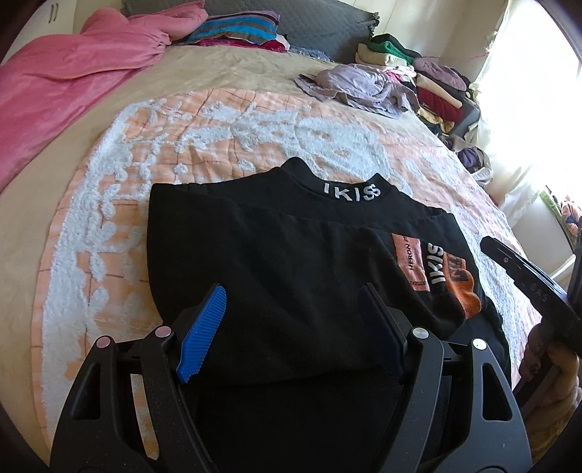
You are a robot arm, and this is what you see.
**Find the depth of the surface at (126, 295). Answer in a sentence.**
The depth at the surface at (126, 295) is 13.5 cm.

**Depth reading at the peach blanket at (226, 127)? Answer in a sentence.**
The depth of the peach blanket at (226, 127) is 31.0 cm.

**What's the camera's distance to the surface at (207, 201)? Answer in a sentence.**
The camera sees the surface at (207, 201) at a depth of 17.1 cm.

**Give the range difference of the surface at (226, 52) relative to the surface at (376, 313). Answer in a sentence.**
Compared with the surface at (376, 313), the surface at (226, 52) is farther from the lens by 73.6 cm.

**Between the surface at (293, 347) and the surface at (235, 69), which is at greater depth? Answer in a sentence.**
Of the surface at (293, 347) and the surface at (235, 69), the more remote from the camera is the surface at (235, 69).

**I'm wondering how far the peach blanket at (226, 127) is from the surface at (226, 52). Answer in a sentence.**
A straight line from the surface at (226, 52) to the peach blanket at (226, 127) would be 92.9 cm long.

**What's the range from the camera to the surface at (248, 399)? Answer in a sentence.**
The depth at the surface at (248, 399) is 11.0 cm.

**Checking: how far is the surface at (376, 313) from the surface at (126, 295)? Answer in a sentence.**
The Euclidean distance from the surface at (376, 313) to the surface at (126, 295) measures 17.1 cm.

